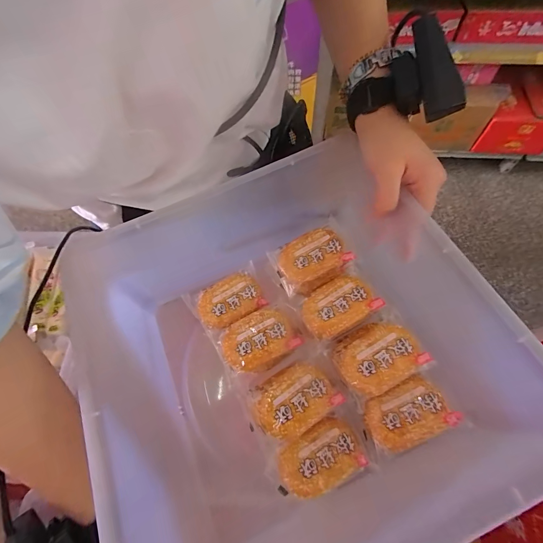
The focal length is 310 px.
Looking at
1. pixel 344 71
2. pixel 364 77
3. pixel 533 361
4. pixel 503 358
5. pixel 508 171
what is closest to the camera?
pixel 533 361

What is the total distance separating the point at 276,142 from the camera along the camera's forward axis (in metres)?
0.401

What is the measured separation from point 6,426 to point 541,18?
5.504ft

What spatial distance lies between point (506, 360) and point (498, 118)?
153.7cm

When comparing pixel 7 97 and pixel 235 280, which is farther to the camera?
pixel 235 280

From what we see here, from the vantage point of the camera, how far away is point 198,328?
37.4 cm

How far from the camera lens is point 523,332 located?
0.204m

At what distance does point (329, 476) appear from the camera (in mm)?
270

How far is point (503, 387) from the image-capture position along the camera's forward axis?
0.754 ft

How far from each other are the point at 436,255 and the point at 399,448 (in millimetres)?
174

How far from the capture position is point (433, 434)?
0.269m

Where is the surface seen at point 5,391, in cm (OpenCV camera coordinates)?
(-19.9, 9.0, 22.9)

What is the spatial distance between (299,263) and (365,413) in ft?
0.546

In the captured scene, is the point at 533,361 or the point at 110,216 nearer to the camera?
the point at 533,361

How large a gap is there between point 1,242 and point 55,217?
0.685 ft

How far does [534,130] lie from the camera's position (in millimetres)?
1279

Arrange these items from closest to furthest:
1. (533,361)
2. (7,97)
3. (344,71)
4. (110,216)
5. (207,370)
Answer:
(7,97) → (533,361) → (344,71) → (207,370) → (110,216)

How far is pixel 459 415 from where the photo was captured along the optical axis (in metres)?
0.268

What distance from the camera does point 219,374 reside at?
1.175 feet

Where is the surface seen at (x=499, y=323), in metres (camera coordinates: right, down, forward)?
(0.160, 0.037, 0.216)

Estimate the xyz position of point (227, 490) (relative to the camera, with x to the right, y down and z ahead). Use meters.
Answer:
(-0.042, 0.209, 0.293)

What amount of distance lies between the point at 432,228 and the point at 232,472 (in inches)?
11.57
